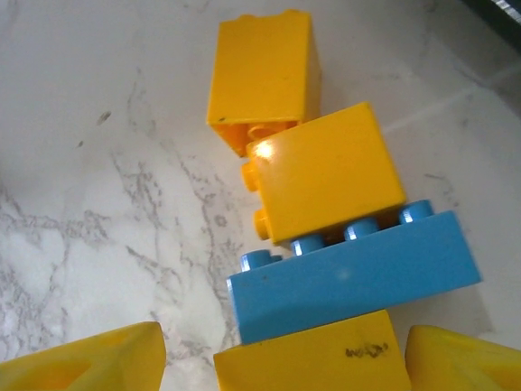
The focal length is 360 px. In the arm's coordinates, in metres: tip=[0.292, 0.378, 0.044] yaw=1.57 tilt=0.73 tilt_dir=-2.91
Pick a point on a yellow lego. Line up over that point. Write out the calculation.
Yellow lego: pixel (314, 371)
Going straight down, the gripper lands at: (285, 342)
Error right in the image ≈ 0.007 m
Error up in the image ≈ -0.006 m
Image right, in the arm's axes = (cos(yaw), sin(yaw)) = (cos(1.57), sin(1.57)) = (0.001, 1.000)
Image up, in the arm's axes = (-sin(yaw), cos(yaw)) = (-1.000, 0.001)
Move = error right × image right + error up × image up = 0.007 × (0.001, 1.000) + (-0.006) × (-1.000, 0.001) = (0.006, 0.007) m
Target = tip + move = (0.292, 0.378) + (0.006, 0.007) = (0.298, 0.385) m
Distance to move = √(0.006² + 0.007²) = 0.009 m
Lined up already (within 0.02 m)? 0.009 < 0.02, so yes
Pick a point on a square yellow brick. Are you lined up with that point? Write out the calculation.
Square yellow brick: pixel (322, 174)
Going straight down, the gripper lands at: (285, 342)
Error right in the image ≈ 0.011 m
Error up in the image ≈ 0.045 m
Image right, in the arm's axes = (cos(yaw), sin(yaw)) = (cos(1.57), sin(1.57)) = (0.001, 1.000)
Image up, in the arm's axes = (-sin(yaw), cos(yaw)) = (-1.000, 0.001)
Move = error right × image right + error up × image up = 0.011 × (0.001, 1.000) + 0.045 × (-1.000, 0.001) = (-0.045, 0.011) m
Target = tip + move = (0.292, 0.378) + (-0.045, 0.011) = (0.247, 0.389) m
Distance to move = √((-0.045)² + 0.011²) = 0.046 m
Lined up (within 0.02 m)? 0.046 ≥ 0.02, so no
